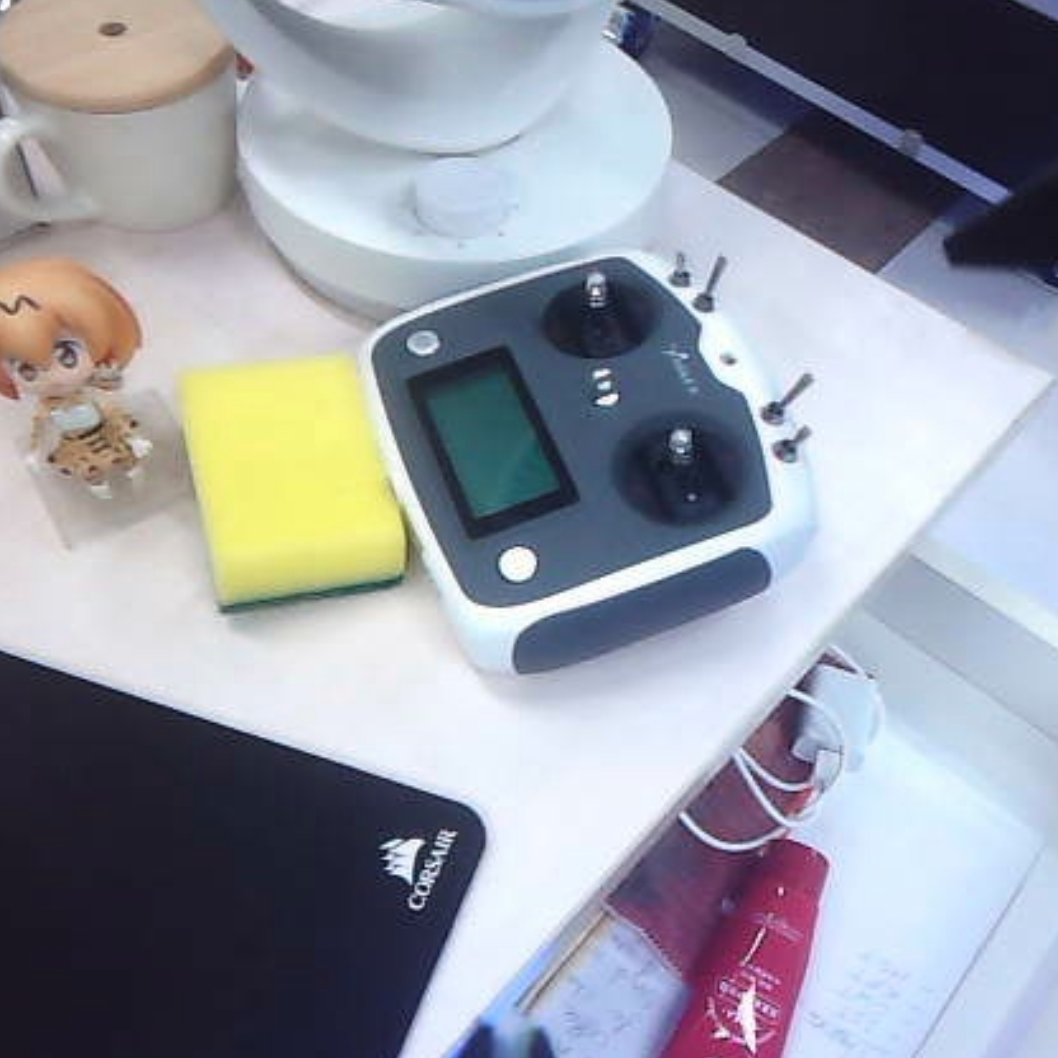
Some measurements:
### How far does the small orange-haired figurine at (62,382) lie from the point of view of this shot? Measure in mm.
~415 mm

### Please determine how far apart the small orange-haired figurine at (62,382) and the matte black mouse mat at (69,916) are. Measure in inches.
~7.3 in

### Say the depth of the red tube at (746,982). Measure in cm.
~51.8 cm

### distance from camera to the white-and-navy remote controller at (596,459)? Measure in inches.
~17.1 in

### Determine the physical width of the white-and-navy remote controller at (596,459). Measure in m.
~0.147 m

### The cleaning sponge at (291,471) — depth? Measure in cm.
~44.3 cm

